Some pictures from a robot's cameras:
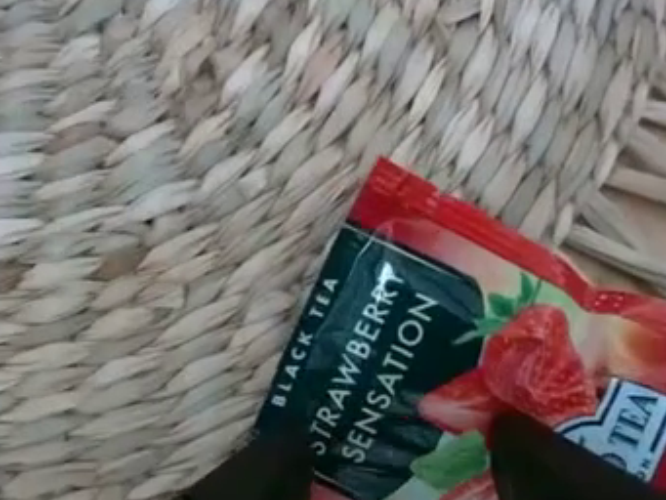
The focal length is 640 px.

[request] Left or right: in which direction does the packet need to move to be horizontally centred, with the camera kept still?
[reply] Left.
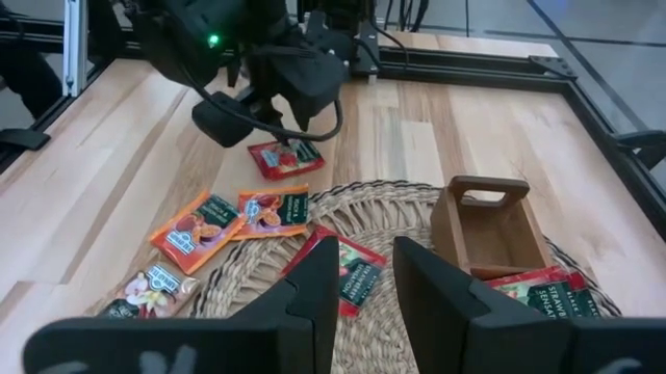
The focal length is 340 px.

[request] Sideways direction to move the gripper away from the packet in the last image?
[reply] Right.
